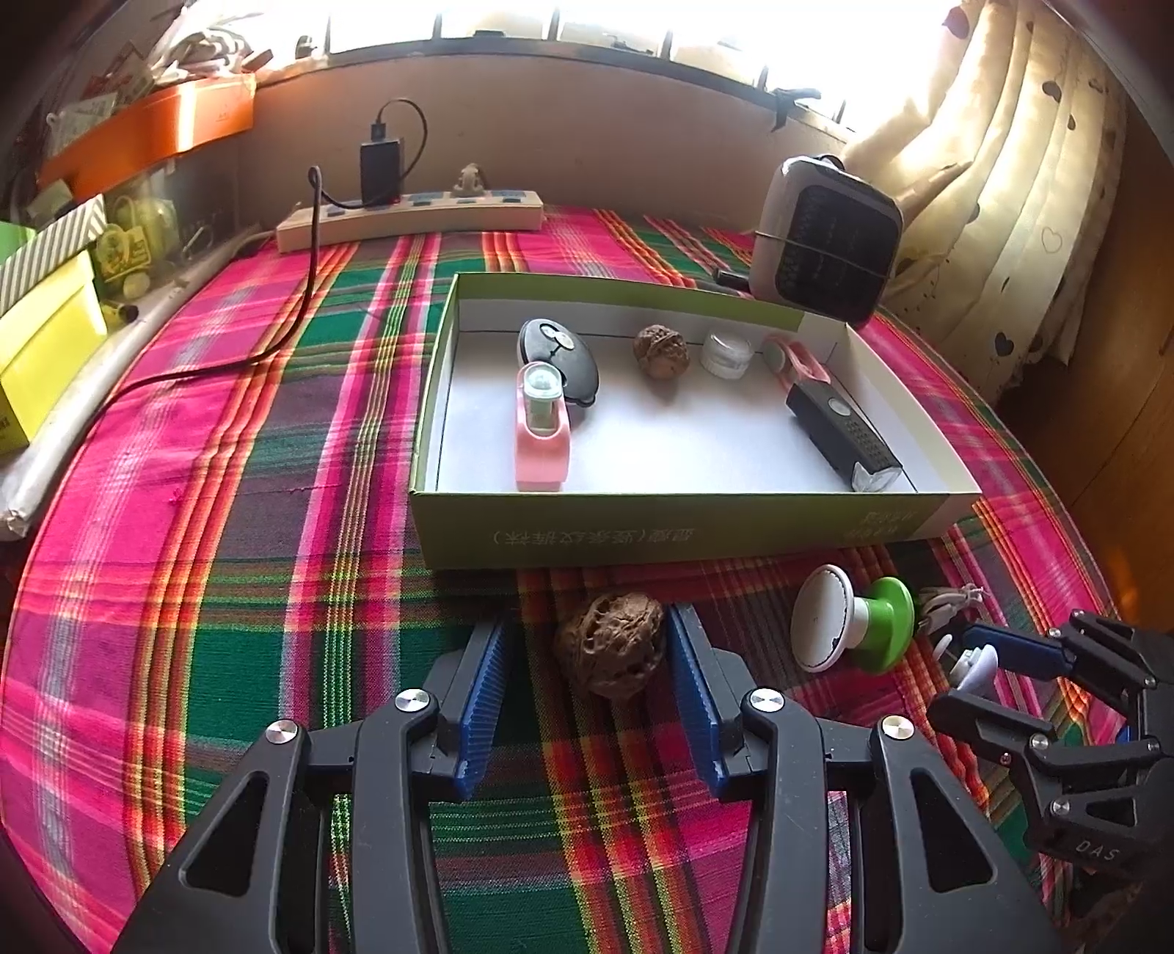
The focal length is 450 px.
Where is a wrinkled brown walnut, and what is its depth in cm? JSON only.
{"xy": [609, 647], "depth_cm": 10.5}
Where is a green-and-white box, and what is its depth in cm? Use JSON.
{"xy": [698, 465], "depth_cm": 18.1}
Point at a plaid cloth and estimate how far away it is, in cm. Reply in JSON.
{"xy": [226, 571], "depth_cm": 11.8}
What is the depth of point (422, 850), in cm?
4.8
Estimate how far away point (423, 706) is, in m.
0.076
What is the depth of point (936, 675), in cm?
13.1
